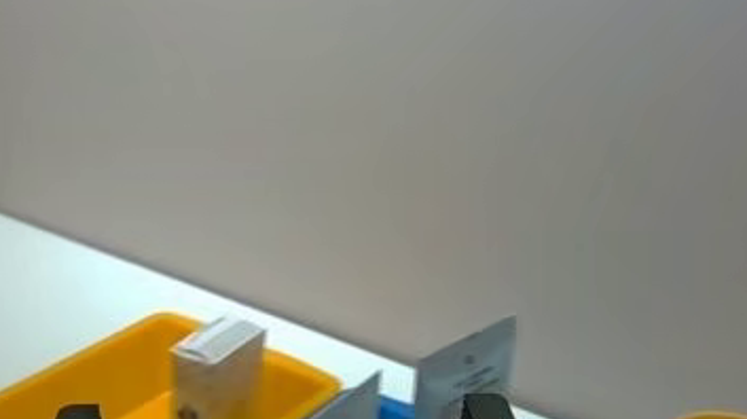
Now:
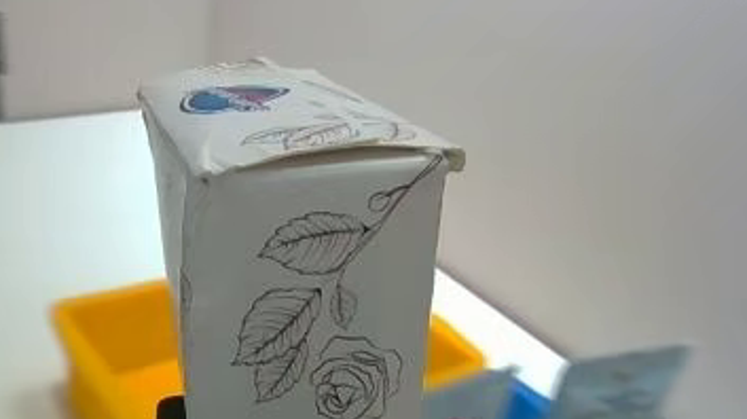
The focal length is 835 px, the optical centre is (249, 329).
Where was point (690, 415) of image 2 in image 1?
[530, 383]
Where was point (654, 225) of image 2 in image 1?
[450, 222]
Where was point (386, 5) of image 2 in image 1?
[154, 78]
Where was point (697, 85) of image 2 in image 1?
[451, 91]
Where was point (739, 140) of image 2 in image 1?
[500, 131]
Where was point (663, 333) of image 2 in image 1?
[485, 316]
